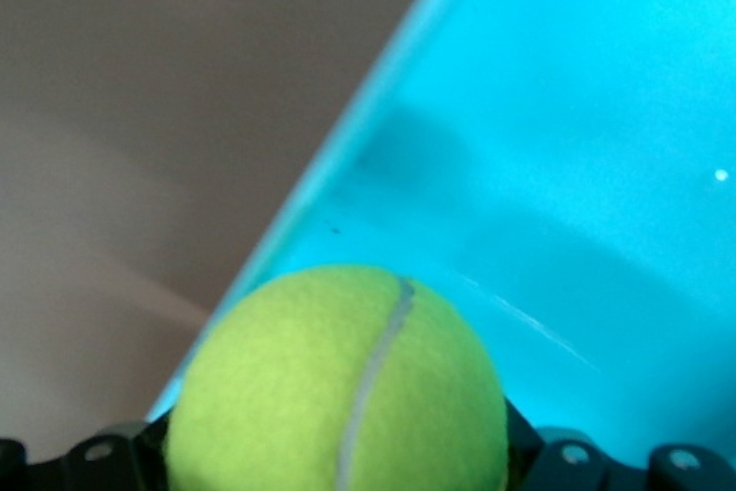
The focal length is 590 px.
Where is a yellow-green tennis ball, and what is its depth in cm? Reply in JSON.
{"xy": [340, 407], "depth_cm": 9.8}
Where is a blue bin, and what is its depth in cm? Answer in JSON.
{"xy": [611, 136], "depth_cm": 21.2}
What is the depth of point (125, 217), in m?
0.267
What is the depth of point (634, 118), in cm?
20.7
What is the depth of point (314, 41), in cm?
21.2
